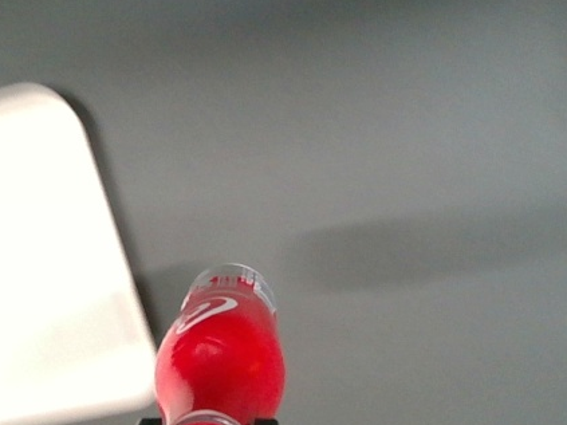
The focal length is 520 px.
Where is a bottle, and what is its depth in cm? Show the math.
Location: (219, 363)
Opposite edges: (159, 402), (278, 404)
Size in the image = √((278 - 159)² + (404 - 402)²) = 119 px
Actual size ≈ 4.3 cm
Distance = focal length · actual size / size in the image = 520 · 4.3 / 119 = 18.8 cm
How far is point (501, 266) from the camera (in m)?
0.411
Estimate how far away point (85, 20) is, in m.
0.356
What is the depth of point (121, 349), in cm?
43.4
